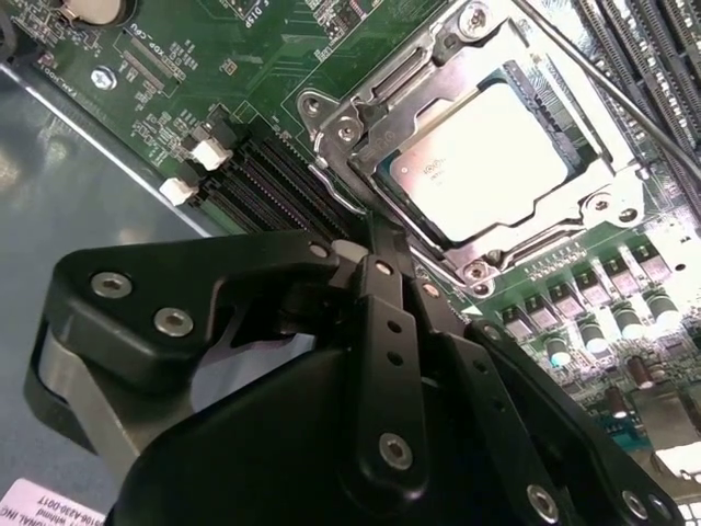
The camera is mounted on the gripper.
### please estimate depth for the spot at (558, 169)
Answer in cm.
Approximately 13.1 centimetres

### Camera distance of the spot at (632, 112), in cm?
Approximately 12.3 centimetres

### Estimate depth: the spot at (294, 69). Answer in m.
Approximately 0.133 metres

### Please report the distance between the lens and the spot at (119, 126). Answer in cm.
Approximately 15.4 centimetres

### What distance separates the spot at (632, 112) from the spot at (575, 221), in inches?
Approximately 1.5 inches

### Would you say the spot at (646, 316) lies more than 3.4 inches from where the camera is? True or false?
True

